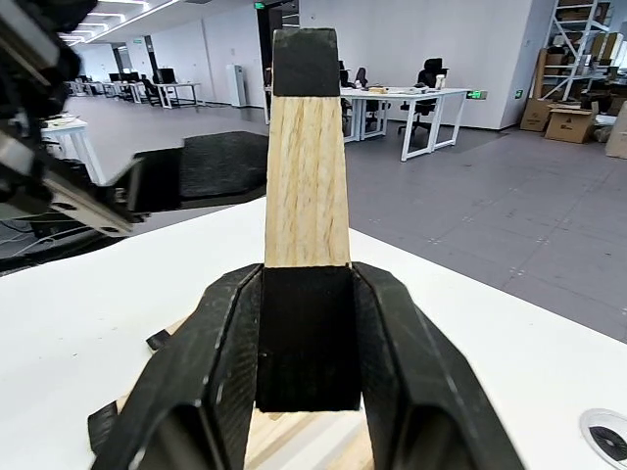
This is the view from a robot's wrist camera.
pixel (244, 423) depth estimate:
2.7 in.
sensor-to-leg at pixel (307, 176) distance:
4.2 in.
pixel (282, 451) depth estimate:
9.7 in.
